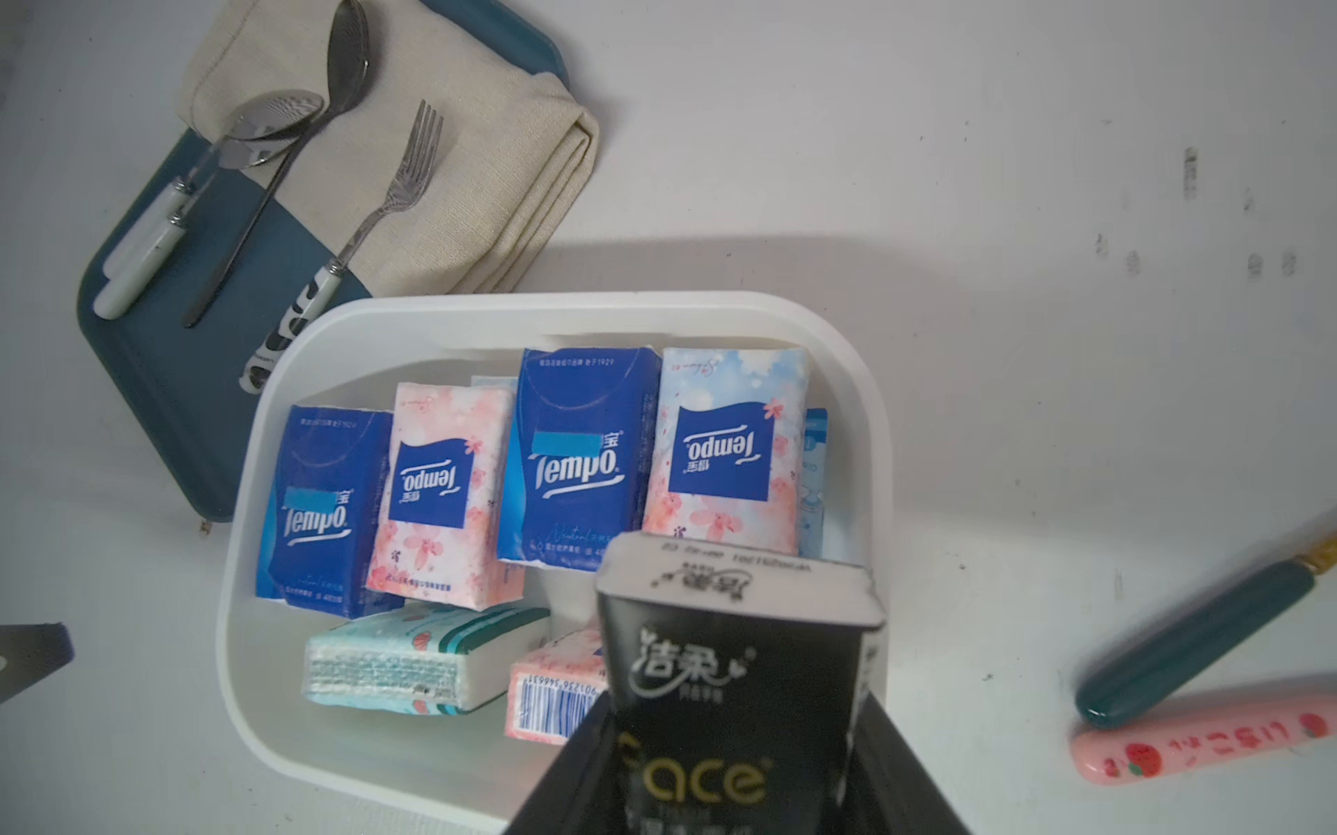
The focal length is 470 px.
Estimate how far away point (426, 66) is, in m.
0.26
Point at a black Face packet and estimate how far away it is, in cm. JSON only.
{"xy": [730, 651], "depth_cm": 6.2}
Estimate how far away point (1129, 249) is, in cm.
19.5
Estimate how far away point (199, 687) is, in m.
0.26
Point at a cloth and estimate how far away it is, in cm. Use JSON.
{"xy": [464, 181], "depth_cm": 23.4}
